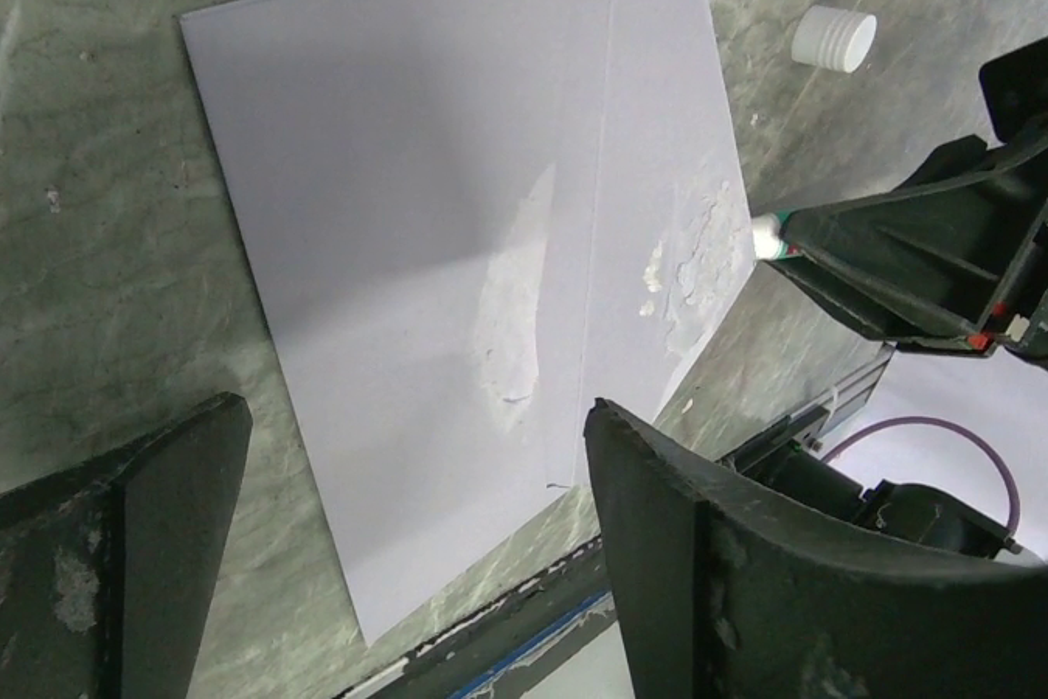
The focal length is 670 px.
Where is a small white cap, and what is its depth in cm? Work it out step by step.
Location: (834, 31)
Endpoints: (796, 30), (869, 45)
Span in pixels = √((869 − 796)² + (45 − 30)²) = 75 px
Real span ≈ 2.6 cm
Depth = focal length × real span ÷ span in pixels = 670 × 2.6 ÷ 75 = 23.2 cm
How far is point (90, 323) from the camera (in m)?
0.124
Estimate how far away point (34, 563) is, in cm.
7.1
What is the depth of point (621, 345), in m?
0.268
